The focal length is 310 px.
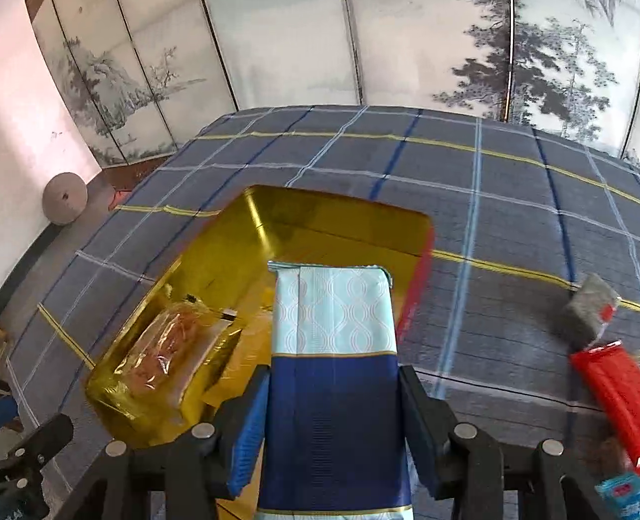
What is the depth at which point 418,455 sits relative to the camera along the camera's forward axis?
0.072 m

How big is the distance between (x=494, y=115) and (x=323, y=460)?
102.3cm

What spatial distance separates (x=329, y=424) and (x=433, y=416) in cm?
3.6

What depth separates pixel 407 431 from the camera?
0.087 metres

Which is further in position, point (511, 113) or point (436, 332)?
point (511, 113)

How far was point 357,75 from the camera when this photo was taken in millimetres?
901

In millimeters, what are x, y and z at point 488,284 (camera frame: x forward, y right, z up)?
(217, 134, -17)

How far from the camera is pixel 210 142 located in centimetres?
53.6

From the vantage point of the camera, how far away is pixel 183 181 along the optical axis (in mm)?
443

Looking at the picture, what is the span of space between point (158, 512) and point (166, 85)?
4.954ft

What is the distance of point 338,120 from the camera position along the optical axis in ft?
1.611

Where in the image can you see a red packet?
(627, 405)

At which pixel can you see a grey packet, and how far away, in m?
[587,306], 0.156 m

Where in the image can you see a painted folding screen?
(388, 20)

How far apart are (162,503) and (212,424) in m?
0.155

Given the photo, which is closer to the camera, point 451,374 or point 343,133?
point 451,374

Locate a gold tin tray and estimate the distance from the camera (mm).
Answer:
[320,215], 267 mm

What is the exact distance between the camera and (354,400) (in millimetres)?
99

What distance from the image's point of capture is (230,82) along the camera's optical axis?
1.023m

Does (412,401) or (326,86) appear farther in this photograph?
(326,86)

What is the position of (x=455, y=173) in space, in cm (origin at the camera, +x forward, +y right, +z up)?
(32.9, 15.9, 10.6)

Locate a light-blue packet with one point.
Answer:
(625, 494)
